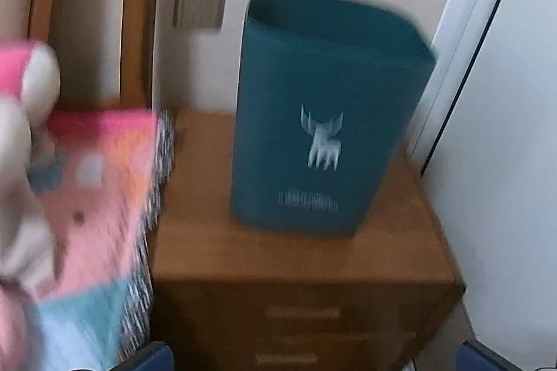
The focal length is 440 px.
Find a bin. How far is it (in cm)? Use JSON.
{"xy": [332, 72], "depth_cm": 41.8}
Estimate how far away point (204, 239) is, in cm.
58.9
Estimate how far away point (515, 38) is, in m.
0.62
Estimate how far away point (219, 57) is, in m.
0.74
